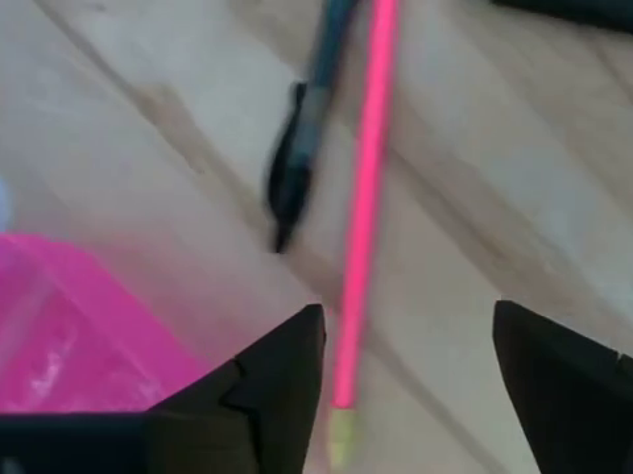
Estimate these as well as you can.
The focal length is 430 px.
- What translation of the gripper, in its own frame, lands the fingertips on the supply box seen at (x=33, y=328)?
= 133 millimetres to the left, 28 millimetres down and 39 millimetres forward
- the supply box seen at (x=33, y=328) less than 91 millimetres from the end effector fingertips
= No
